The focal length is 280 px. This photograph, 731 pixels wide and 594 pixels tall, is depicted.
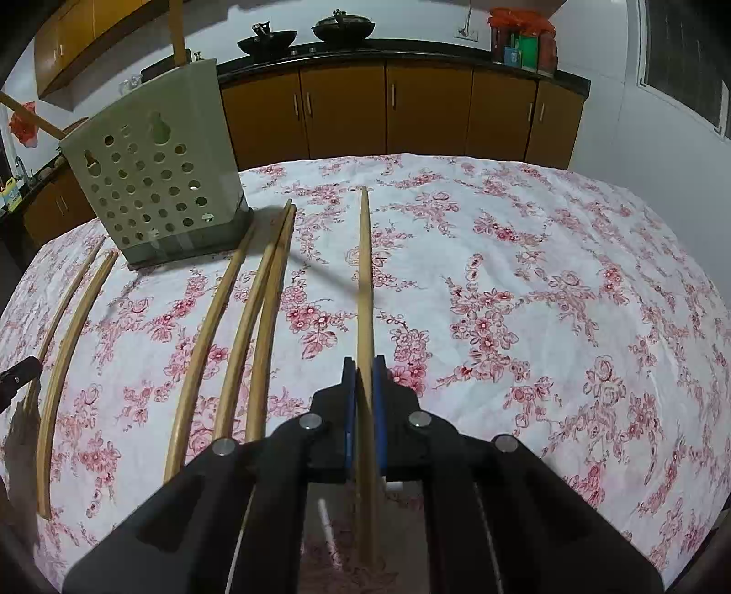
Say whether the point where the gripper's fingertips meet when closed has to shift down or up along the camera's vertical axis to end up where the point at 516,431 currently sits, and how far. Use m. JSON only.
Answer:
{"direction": "down", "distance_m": 0.025}

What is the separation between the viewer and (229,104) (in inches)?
37.92

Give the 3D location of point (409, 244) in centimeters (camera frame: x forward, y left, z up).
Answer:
(19.6, -3.3, 3.8)

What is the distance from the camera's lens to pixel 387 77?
37.86 inches

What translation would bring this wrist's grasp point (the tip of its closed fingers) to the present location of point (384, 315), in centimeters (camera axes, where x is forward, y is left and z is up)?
(2.5, -1.0, 2.7)

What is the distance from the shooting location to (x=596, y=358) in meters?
0.124

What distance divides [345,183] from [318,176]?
3.6 cm

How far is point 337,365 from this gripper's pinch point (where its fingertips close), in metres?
0.016

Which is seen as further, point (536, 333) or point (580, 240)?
point (580, 240)

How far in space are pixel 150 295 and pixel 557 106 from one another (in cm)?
179.4

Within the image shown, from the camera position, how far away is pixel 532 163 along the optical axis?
127.4 cm

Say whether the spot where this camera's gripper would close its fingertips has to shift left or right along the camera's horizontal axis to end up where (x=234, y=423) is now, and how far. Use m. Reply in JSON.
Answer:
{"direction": "left", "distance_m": 0.063}

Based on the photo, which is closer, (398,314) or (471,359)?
(471,359)

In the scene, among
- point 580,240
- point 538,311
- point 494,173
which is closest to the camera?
point 538,311

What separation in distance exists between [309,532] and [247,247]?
0.620 feet

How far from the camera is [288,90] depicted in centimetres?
96.5

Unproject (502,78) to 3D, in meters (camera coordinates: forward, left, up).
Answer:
(0.919, -0.671, 1.064)

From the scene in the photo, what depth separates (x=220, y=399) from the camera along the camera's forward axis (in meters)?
0.121

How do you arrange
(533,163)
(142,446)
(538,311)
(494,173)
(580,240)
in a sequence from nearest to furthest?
(142,446) → (538,311) → (580,240) → (494,173) → (533,163)

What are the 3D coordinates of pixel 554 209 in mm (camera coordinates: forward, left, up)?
(237, -203, 95)

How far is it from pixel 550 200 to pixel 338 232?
239mm

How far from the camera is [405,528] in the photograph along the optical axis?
3.29 inches

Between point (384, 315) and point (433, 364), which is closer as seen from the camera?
point (433, 364)

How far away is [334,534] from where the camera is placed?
0.083 m

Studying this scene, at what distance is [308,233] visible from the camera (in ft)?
0.682

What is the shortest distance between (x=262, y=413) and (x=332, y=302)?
7.4cm

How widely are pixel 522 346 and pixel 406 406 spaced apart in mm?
89
